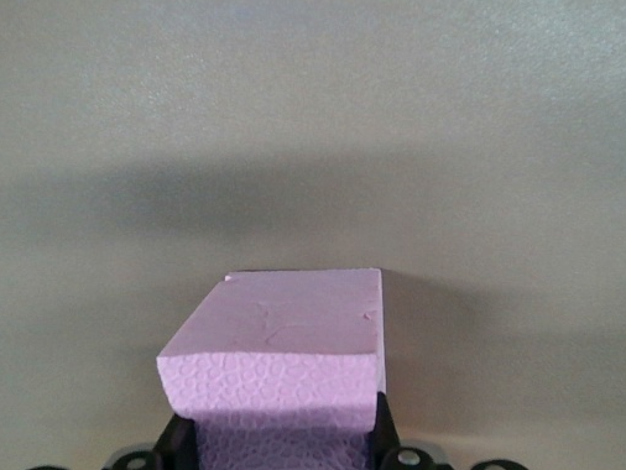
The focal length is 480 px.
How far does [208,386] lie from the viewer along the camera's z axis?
0.128 meters

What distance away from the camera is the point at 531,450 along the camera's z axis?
182 mm

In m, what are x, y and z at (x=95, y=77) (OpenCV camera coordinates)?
(-0.082, -0.060, 0.182)

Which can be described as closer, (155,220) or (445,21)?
(445,21)

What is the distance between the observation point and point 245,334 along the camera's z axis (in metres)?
0.134

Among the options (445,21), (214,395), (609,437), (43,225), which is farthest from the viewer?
(43,225)

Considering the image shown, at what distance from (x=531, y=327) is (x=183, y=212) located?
13.7 cm

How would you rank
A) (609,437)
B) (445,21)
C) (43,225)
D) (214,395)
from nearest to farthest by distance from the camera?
1. (214,395)
2. (445,21)
3. (609,437)
4. (43,225)

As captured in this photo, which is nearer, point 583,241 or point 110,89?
point 583,241

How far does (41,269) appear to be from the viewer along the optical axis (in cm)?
21.0

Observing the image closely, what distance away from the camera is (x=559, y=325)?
0.168m

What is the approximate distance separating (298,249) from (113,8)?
0.364 feet

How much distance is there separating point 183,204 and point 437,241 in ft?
0.319

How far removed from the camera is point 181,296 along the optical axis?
198mm

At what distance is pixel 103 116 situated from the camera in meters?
0.185

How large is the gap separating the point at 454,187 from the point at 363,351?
0.239ft

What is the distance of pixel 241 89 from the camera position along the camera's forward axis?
17.1 centimetres

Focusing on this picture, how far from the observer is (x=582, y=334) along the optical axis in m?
0.167

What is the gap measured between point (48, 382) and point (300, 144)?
0.167m

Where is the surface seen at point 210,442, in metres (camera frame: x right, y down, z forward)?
(-0.029, 0.058, 0.133)

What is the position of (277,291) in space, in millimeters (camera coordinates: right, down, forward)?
(-12, 19, 166)

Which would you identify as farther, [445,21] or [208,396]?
[445,21]

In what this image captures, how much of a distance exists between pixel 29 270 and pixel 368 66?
16.9cm
